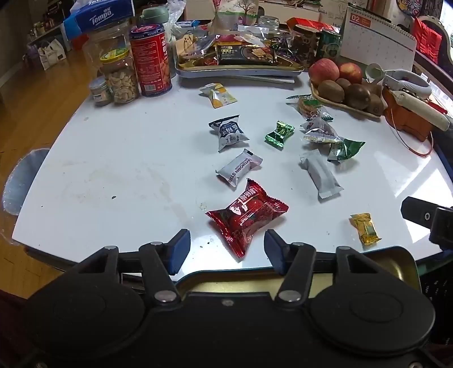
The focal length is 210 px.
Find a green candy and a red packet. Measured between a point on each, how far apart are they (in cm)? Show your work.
Green candy: at (283, 130), depth ~ 34.3 cm
Red packet: at (254, 210), depth ~ 23.4 cm
Offset across the image ~ 13.6 cm
Depth offset = 34.3 - 23.4 = 10.9 cm
Straight-line distance = sqrt(offset across the image**2 + depth offset**2) = sqrt(13.6**2 + 10.9**2) = 17.4 cm
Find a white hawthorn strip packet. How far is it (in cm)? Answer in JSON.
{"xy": [233, 171], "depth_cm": 29.1}
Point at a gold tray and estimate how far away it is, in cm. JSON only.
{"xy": [395, 260], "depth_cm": 21.1}
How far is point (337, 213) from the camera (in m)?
0.272
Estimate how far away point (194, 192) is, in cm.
28.8
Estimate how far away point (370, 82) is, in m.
0.438
